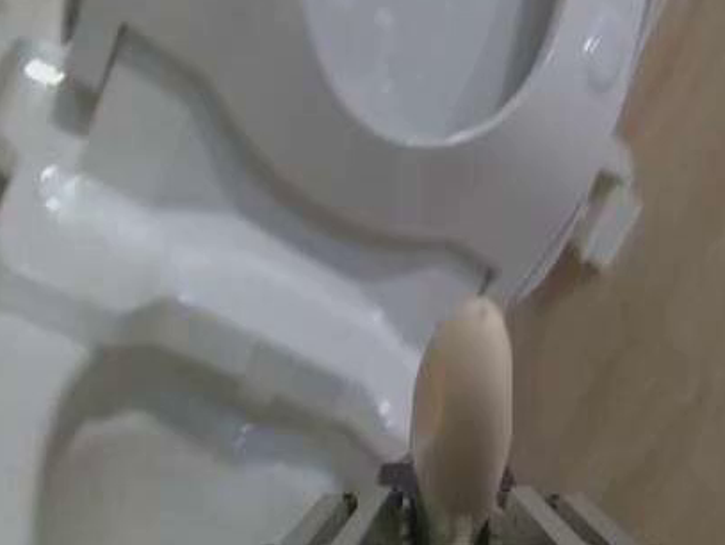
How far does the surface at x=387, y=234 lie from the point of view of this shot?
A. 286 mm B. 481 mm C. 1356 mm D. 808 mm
B
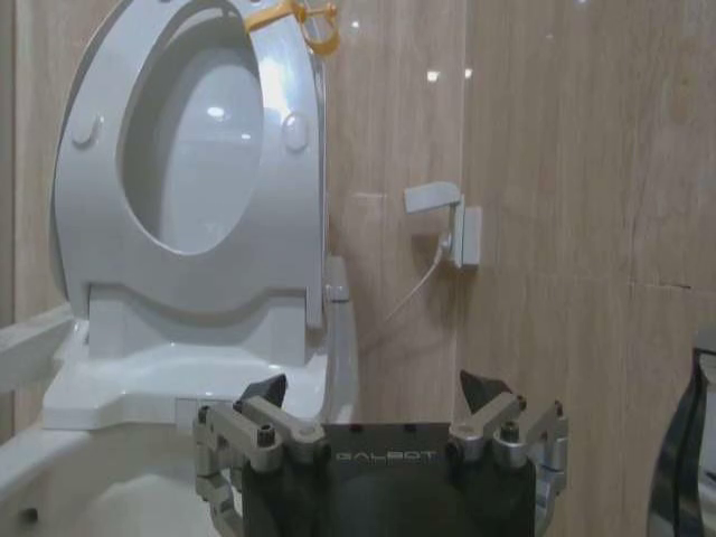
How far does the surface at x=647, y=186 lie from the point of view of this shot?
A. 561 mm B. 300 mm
B
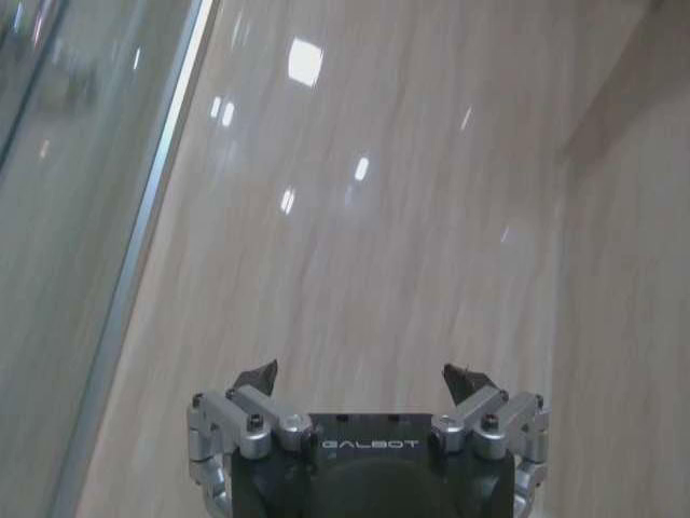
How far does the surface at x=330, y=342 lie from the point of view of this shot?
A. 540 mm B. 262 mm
A
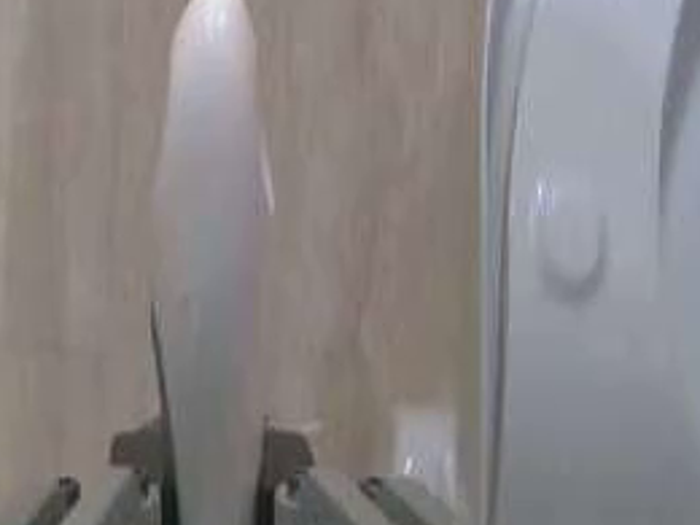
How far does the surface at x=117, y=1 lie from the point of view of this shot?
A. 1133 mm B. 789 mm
B
